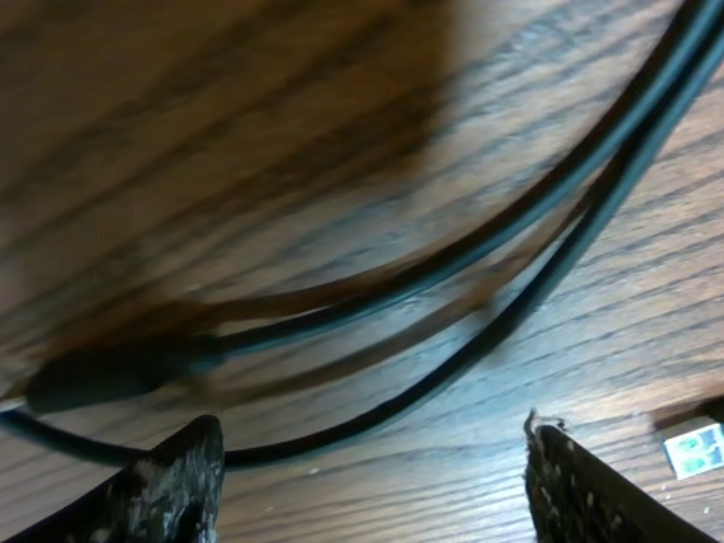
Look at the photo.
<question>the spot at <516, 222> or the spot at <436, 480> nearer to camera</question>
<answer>the spot at <516, 222></answer>
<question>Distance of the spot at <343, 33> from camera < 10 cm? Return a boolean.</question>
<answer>true</answer>
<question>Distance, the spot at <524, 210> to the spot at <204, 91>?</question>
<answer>5.5 cm</answer>
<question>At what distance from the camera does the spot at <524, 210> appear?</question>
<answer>8.4 cm</answer>
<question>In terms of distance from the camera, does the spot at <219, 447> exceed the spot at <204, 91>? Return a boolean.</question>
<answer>true</answer>
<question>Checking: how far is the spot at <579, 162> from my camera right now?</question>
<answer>7.9 cm</answer>
